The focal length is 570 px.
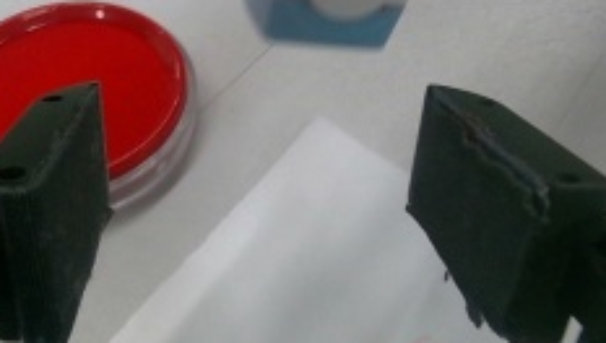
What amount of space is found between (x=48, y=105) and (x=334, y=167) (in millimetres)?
96

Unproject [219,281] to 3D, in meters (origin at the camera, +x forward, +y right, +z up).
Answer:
(0.148, -0.022, -0.029)

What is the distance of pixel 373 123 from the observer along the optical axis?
185mm

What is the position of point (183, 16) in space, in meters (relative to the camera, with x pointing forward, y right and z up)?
(0.207, -0.045, 0.058)

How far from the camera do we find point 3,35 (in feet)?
0.570

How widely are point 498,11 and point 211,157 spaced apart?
0.124 metres

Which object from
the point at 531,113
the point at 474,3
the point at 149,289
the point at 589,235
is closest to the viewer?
the point at 589,235

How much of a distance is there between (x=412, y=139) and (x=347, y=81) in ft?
0.099

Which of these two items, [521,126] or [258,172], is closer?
[521,126]

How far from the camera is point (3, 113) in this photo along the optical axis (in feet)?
0.518

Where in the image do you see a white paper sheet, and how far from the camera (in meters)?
[284,307], 0.146 meters

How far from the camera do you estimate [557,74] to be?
8.09 inches

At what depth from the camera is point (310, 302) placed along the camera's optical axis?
148 millimetres

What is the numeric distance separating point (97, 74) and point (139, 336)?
0.272 feet

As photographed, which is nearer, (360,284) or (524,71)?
(360,284)

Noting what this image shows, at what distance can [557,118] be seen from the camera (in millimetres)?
194

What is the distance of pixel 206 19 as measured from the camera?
0.680 ft

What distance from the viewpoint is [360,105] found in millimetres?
189
